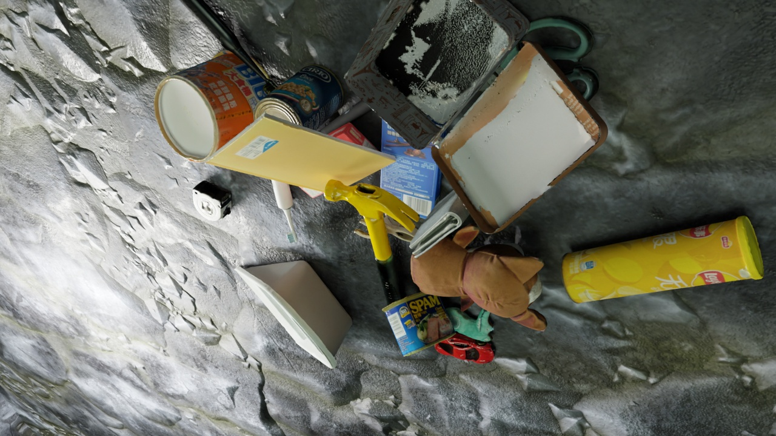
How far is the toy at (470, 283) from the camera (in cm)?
77.6
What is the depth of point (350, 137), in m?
0.81
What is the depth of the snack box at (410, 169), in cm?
77.0
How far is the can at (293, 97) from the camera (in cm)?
73.7
